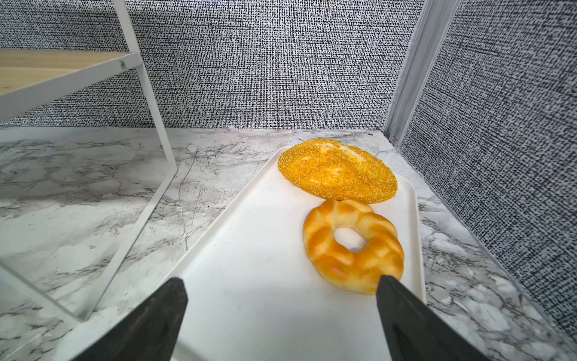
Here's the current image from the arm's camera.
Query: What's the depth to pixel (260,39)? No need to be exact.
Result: ~40 cm.
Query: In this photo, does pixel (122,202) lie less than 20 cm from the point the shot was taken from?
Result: No.
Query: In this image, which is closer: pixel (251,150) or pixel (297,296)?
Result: Pixel (297,296).
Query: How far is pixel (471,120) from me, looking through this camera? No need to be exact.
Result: ~33 cm.
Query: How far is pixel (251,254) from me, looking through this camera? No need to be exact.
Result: ~22 cm.
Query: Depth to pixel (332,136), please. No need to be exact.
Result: ~43 cm.
